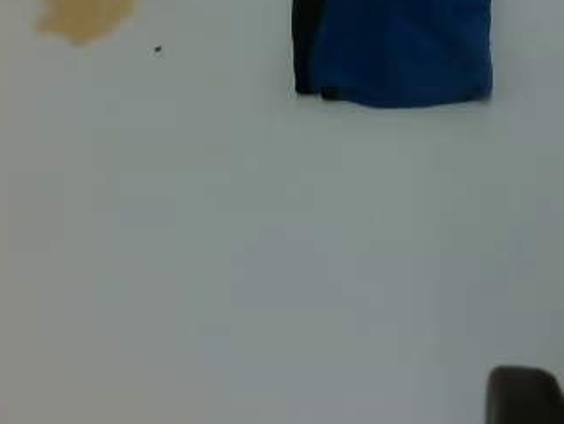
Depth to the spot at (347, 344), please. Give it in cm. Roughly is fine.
50cm.
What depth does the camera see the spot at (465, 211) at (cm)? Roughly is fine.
53cm.
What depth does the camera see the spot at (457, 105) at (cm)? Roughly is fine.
55cm.
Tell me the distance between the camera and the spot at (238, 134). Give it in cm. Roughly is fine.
56cm.
